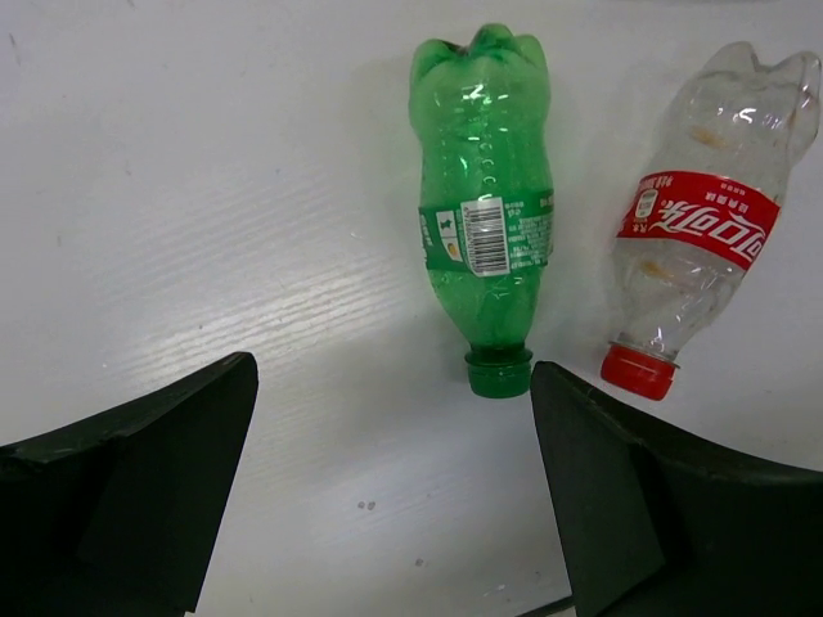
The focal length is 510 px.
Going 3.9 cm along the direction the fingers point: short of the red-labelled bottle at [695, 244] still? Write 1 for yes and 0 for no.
1
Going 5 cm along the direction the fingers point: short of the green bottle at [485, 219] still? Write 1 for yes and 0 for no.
1
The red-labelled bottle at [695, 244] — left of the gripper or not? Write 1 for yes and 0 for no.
0
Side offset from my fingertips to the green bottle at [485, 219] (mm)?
35 mm right
